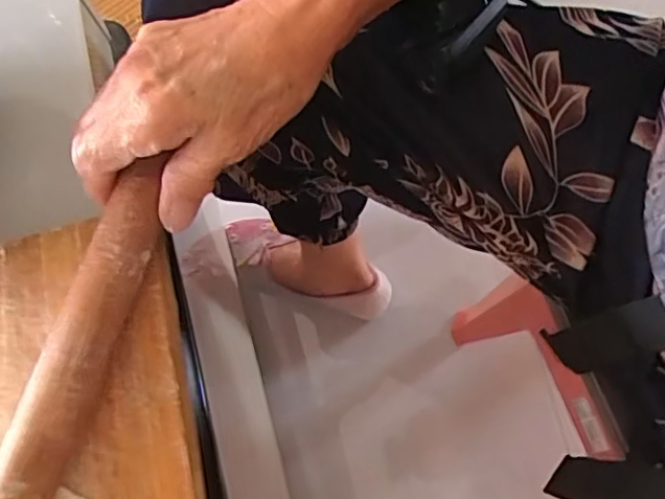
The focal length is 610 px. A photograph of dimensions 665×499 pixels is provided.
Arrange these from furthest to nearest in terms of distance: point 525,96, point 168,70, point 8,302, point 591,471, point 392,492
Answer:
1. point 392,492
2. point 591,471
3. point 525,96
4. point 8,302
5. point 168,70

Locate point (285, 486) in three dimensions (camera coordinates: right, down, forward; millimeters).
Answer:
(-49, 260, 692)

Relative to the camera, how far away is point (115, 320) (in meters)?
0.279

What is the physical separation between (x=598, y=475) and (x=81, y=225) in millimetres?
333

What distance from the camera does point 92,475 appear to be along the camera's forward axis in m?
0.273

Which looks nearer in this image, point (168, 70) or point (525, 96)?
point (168, 70)

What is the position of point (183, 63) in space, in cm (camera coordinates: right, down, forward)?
(-6.3, -7.9, 25.9)

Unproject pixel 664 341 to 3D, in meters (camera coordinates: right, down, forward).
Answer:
(0.173, 0.048, 0.306)

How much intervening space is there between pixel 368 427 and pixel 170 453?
480 millimetres

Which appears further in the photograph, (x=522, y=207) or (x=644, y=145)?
(x=522, y=207)

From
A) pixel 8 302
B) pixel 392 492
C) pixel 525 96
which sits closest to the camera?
pixel 8 302

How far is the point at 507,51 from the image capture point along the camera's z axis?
0.334m

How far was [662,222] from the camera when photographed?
273 mm

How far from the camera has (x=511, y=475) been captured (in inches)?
27.29

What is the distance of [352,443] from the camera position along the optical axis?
2.356ft

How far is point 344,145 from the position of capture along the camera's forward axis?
358 mm

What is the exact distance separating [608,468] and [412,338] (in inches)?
15.45

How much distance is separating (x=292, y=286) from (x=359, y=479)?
23.5 cm

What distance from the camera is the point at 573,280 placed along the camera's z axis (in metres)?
0.360

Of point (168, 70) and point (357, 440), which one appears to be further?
point (357, 440)

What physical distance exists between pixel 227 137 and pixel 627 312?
0.741 ft

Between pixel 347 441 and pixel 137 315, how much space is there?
476mm

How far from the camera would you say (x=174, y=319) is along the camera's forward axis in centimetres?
30.1
